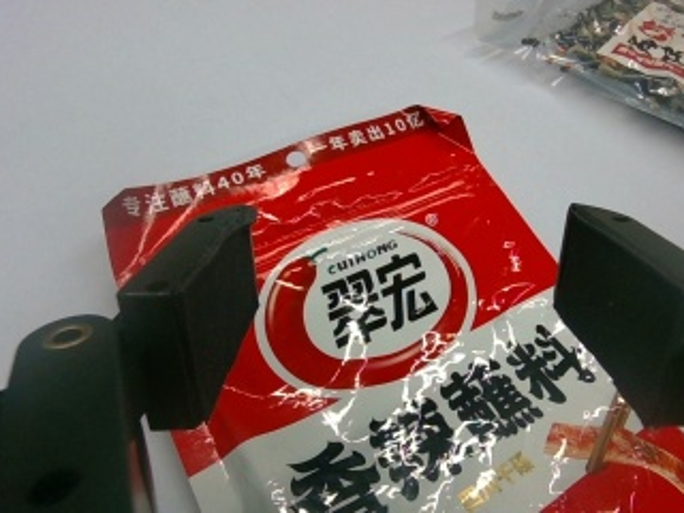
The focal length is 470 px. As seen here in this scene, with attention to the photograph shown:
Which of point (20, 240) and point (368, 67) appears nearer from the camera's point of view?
point (20, 240)

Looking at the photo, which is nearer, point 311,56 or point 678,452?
point 678,452

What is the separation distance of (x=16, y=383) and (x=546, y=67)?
292 mm

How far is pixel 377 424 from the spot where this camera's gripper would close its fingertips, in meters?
0.069

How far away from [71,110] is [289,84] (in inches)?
4.20

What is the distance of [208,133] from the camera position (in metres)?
0.229

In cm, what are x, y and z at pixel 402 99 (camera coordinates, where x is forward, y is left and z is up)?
(25.4, -3.4, 8.7)

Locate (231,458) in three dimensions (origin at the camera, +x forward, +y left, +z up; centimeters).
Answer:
(14.0, 3.2, -6.0)

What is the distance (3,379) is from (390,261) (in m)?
0.135

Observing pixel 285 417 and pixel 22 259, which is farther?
pixel 22 259

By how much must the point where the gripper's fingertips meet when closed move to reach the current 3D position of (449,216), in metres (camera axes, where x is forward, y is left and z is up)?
(0.087, -0.033, 0.012)

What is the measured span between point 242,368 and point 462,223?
10.5 cm

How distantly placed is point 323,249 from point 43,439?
0.129 m

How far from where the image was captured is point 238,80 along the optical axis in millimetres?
255

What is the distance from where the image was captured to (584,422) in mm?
145

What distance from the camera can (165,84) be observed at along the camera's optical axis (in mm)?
249

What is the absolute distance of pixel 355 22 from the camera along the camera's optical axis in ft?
0.970

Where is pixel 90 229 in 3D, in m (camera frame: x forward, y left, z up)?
(0.192, 0.099, 0.011)

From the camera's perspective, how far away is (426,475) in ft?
0.443

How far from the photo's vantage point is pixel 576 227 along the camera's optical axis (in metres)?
0.098

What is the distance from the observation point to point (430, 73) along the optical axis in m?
0.268

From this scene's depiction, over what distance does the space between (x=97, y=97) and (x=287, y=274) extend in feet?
0.489

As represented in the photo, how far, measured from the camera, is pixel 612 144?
0.241 metres

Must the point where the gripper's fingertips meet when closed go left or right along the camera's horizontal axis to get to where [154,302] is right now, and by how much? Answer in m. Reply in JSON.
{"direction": "left", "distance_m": 0.042}

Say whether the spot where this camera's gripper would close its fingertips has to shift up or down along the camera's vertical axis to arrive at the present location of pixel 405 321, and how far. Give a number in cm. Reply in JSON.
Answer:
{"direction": "down", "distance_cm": 2.8}

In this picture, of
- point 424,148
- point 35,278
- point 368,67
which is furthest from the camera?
point 368,67

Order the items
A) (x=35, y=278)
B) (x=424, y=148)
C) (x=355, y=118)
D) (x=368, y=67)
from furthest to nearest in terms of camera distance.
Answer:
1. (x=368, y=67)
2. (x=355, y=118)
3. (x=424, y=148)
4. (x=35, y=278)
